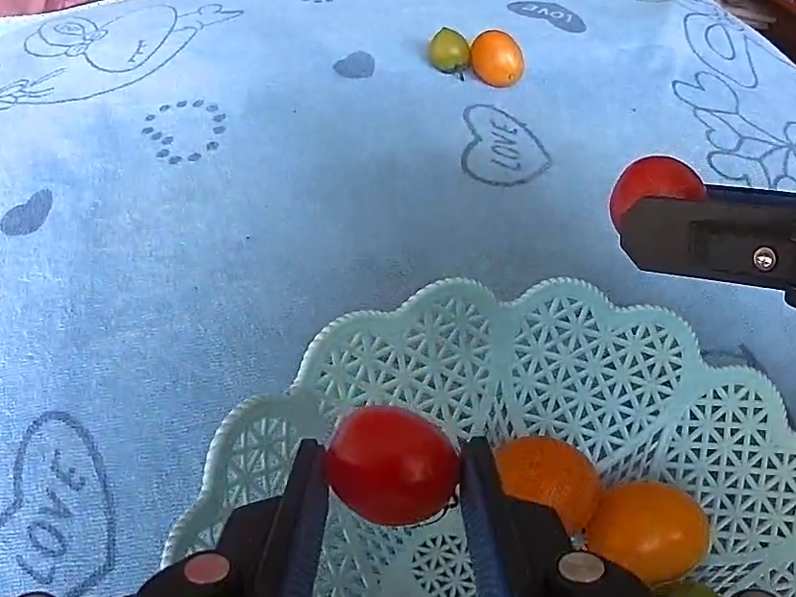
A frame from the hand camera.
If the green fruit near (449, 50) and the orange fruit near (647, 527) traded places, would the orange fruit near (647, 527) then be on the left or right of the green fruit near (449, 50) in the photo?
Left.
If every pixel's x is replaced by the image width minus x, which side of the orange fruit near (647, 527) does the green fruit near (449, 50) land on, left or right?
Right.
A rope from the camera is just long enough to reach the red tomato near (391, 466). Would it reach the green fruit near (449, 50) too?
No.
